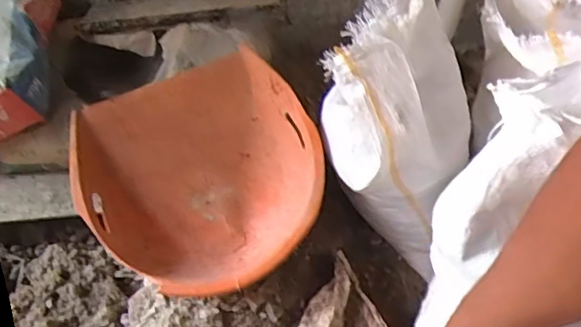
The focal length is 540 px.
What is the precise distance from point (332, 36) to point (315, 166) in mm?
535

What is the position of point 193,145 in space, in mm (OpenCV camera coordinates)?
(-180, -33, 1010)

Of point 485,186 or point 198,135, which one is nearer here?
point 485,186

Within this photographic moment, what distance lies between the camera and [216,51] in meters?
1.076

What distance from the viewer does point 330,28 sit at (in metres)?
1.332

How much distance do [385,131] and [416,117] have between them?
0.221ft

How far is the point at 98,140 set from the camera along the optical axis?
959 mm

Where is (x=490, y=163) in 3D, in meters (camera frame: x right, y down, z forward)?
(0.232, 0.000, 0.631)

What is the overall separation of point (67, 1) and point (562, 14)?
95.4 centimetres

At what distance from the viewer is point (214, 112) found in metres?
1.017

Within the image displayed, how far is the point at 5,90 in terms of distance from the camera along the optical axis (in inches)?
35.39

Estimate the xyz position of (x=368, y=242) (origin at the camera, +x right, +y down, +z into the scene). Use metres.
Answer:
(0.153, 0.154, 1.064)

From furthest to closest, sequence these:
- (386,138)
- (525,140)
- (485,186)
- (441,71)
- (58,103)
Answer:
(58,103) > (441,71) > (386,138) > (485,186) > (525,140)

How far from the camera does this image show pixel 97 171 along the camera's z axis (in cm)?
95.1

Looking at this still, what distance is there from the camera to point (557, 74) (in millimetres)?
651

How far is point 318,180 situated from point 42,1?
2.189ft

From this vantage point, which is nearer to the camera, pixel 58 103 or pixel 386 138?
pixel 386 138

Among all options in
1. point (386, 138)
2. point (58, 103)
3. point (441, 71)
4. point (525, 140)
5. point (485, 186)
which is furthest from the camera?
point (58, 103)

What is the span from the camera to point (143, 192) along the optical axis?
0.972m

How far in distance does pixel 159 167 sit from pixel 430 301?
20.88 inches

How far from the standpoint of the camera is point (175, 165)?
0.997 metres

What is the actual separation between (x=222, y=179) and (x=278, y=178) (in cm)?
10.6
